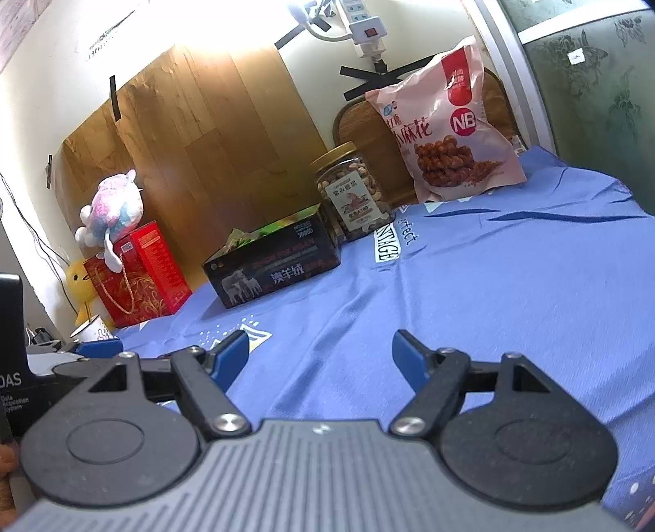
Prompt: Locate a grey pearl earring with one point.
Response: No grey pearl earring in view

Prompt: what is distance of the point at <272, 203> to the camera
(Unit: centimetres) Leave out the unit.
Response: 62.3

